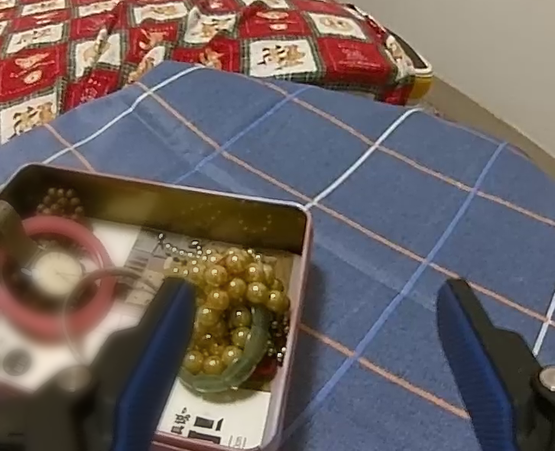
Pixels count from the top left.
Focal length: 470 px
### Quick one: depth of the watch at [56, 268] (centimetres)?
25.7 cm

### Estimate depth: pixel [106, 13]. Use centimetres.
57.8 cm

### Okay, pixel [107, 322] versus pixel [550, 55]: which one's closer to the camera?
pixel [107, 322]

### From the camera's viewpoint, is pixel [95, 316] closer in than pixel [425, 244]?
yes

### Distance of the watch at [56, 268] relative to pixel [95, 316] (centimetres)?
3.7 cm

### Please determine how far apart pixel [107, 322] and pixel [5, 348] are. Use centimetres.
6.7 cm

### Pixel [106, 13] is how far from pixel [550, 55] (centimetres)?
118.9 cm

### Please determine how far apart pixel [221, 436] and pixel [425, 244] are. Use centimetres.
18.9 cm

